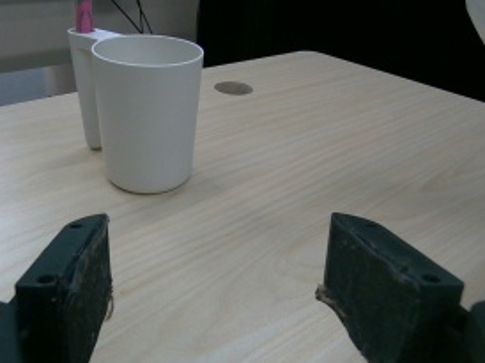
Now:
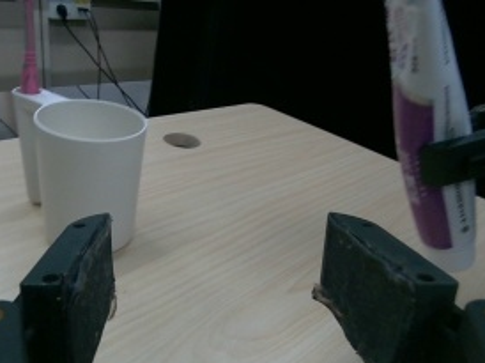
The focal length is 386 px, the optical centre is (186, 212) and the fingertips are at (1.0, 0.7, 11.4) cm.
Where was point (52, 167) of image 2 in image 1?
[112, 99]
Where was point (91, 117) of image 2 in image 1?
[146, 48]
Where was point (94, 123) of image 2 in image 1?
[150, 52]
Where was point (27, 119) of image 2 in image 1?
[83, 58]
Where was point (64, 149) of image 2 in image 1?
[123, 76]
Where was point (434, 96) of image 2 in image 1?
out of view
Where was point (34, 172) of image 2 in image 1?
[92, 115]
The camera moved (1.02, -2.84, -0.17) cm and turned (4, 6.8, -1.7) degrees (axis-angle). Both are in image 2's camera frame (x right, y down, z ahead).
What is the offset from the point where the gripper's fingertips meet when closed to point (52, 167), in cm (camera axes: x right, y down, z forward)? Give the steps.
Same point in image 1: (112, 99)
Lens distortion: small
Without the rotation = (112, 99) rotated by (-4, -6.8, 1.7) degrees = (68, 122)
Shift in y = 122 - 167 = -45 px
Pixels from centre = 122 - 212 = -90 px
Depth = (focal length * move down - pixels from centre * move ahead) / shift = (386 * (-2.84) - (-90) * (-0.17)) / (-45) = (-1096.24 - 15.3) / (-45) = -1111.54 / (-45) = 24.7 cm
Right of the camera = (x - centre x) * depth / focal length = (52 - 186) * 24.7 / 386 = -8.6 cm
Down from the camera = (y - centre y) * depth / focal length = (167 - 212) * 24.7 / 386 = -2.9 cm
From the fingertips = (right, down, depth) - fingertips = (-8.6, -2.9, 24.7) - (1.0, 0.7, 11.4) = (-9.6, -3.6, 13.3) cm
Between the fingers? no
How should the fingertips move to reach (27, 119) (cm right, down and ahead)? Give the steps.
Same point in image 1: (83, 58)
Lens distortion: small
Without the rotation = (83, 58) rotated by (-4, -6.8, 1.7) degrees = (40, 80)
Shift in y = 80 - 119 = -39 px
Pixels from centre = 80 - 212 = -132 px
Depth = (focal length * move down - pixels from centre * move ahead) / shift = (386 * (-2.84) - (-132) * (-0.17)) / (-39) = (-1096.24 - 22.44) / (-39) = -1118.68 / (-39) = 28.7 cm
Right of the camera: about -12.0 cm
Down from the camera: about -7.0 cm
From the fingertips = (right, down, depth) - fingertips = (-12.0, -7.0, 28.7) - (1.0, 0.7, 11.4) = (-13.0, -7.7, 17.3) cm
Between the fingers? no
